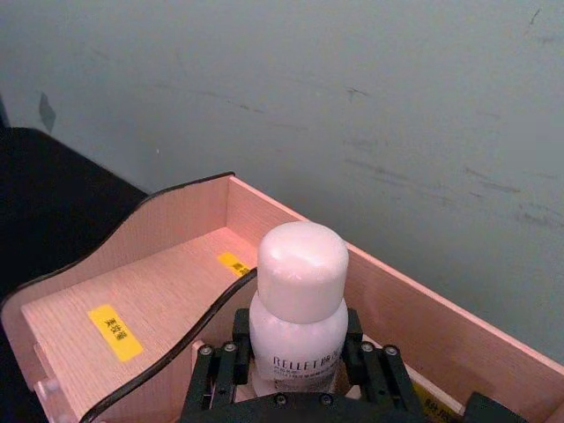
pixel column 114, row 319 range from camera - 226 millimeters.
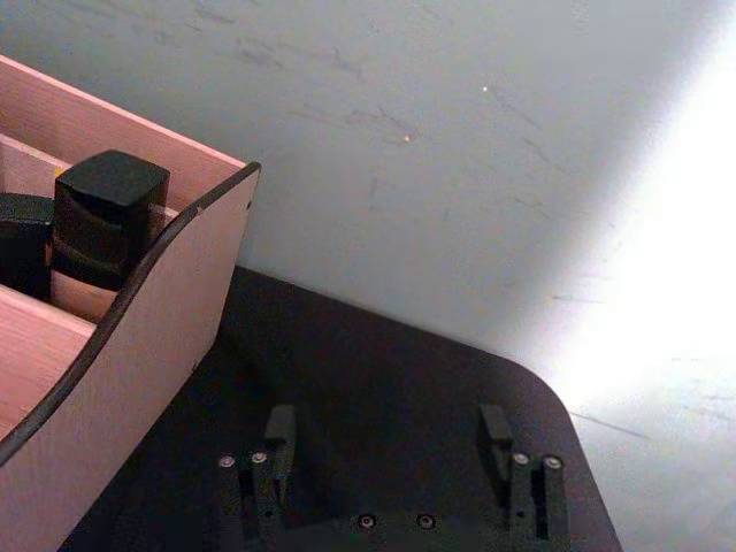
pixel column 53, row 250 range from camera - 167 millimeters.
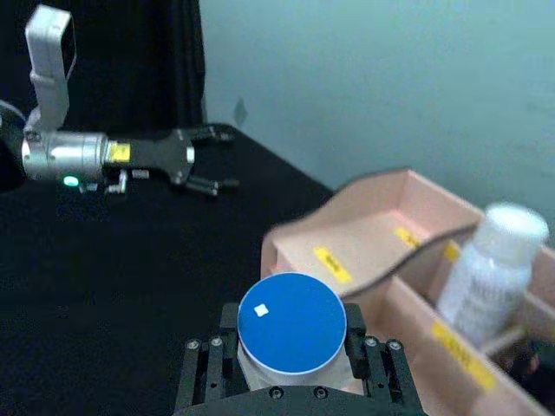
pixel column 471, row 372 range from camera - 230 millimeters.
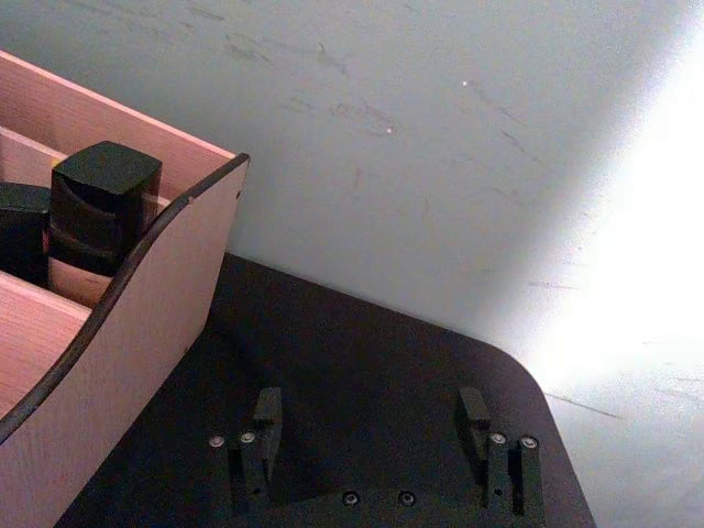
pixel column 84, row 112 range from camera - 239 millimeters.
